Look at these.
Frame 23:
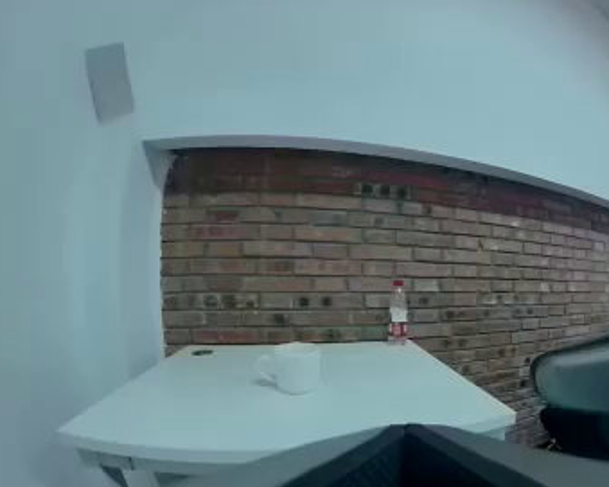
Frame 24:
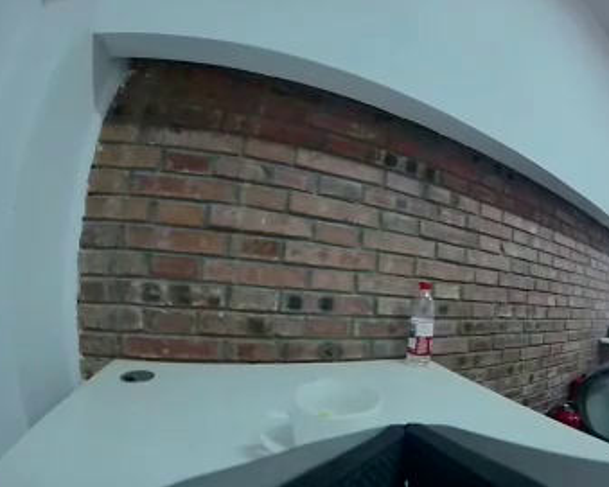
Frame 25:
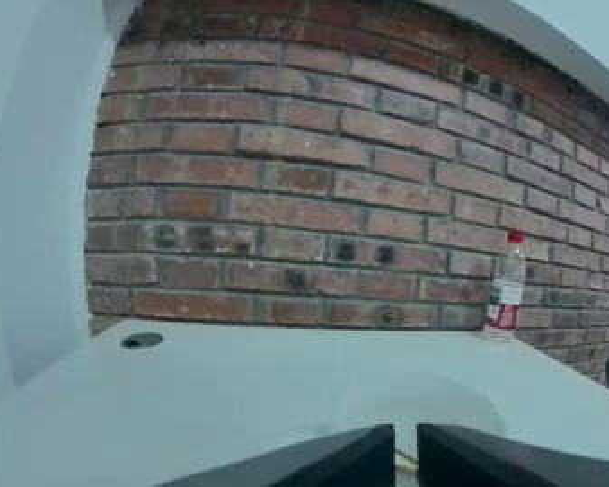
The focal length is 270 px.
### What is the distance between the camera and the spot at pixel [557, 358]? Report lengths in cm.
around 49 centimetres

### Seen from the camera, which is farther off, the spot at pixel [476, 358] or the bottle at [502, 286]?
the bottle at [502, 286]

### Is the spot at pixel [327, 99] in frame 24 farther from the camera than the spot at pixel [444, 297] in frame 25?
yes

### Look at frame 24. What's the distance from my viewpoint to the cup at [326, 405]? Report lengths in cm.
around 30 centimetres

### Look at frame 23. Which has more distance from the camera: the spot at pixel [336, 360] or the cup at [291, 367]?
the spot at pixel [336, 360]

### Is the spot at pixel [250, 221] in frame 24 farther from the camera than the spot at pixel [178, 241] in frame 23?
no

